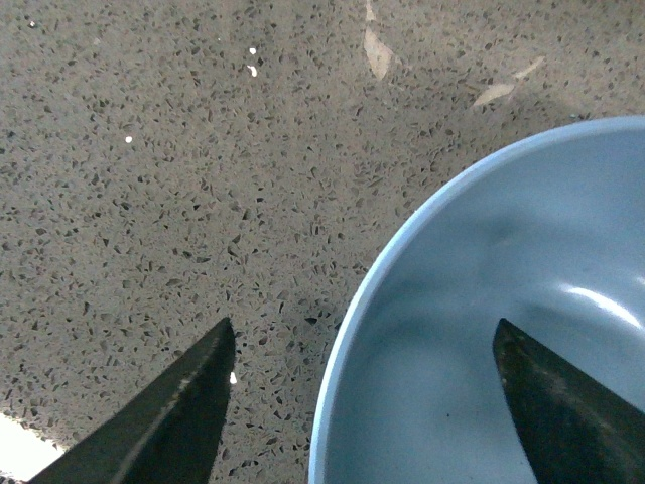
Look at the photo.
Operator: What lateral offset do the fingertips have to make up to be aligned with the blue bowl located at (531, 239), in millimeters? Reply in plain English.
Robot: The lateral move that lines the hand up with the blue bowl is 49 mm right.
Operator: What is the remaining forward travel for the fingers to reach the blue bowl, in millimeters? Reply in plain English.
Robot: Measured along the approach axis, the fingertips are short of the blue bowl by 19 mm.
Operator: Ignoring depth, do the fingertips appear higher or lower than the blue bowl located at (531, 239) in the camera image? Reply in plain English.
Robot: In the camera image, the fingertips appear lower than the blue bowl located at (531, 239).
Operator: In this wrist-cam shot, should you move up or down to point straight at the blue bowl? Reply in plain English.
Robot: To line up on the blue bowl, the camera view shows the gripper should go up.
